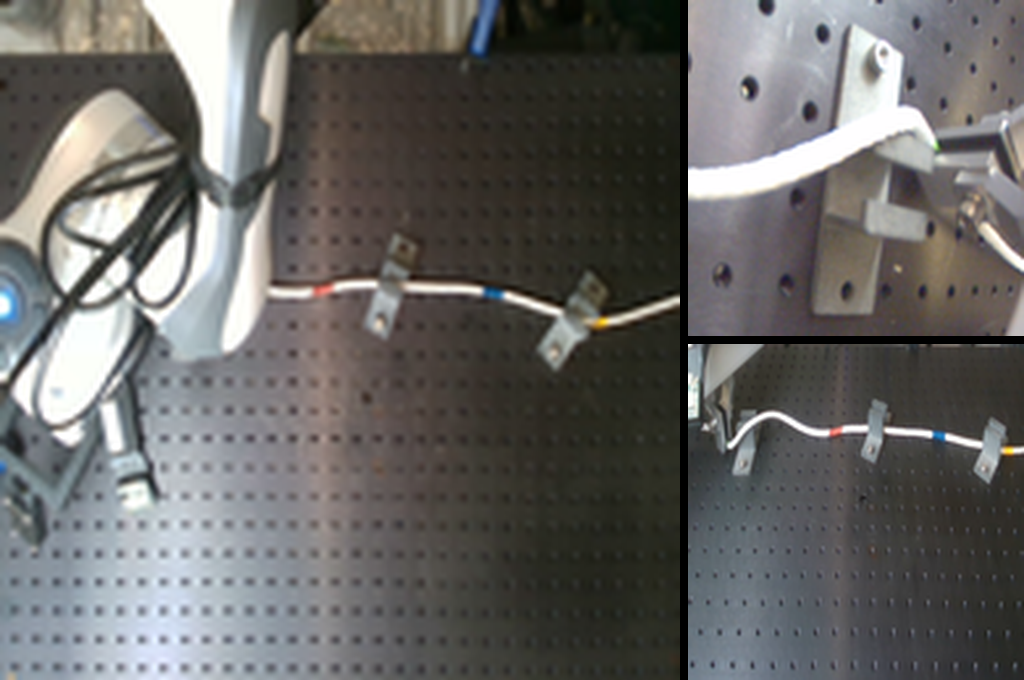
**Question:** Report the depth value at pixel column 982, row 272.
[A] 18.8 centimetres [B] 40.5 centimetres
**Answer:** A

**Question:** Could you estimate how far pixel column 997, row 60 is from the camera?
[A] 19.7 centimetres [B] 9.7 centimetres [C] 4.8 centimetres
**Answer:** A

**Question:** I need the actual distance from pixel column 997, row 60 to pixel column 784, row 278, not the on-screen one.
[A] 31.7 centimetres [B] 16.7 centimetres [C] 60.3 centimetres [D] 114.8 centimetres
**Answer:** B

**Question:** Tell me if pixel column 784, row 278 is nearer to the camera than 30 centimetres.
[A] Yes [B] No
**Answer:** A

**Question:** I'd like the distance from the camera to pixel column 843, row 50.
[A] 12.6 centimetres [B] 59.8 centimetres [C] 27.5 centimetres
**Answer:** A

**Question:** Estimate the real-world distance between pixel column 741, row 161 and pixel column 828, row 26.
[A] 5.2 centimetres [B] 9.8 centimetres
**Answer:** A

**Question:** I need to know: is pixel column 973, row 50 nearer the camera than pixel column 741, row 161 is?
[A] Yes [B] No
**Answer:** B

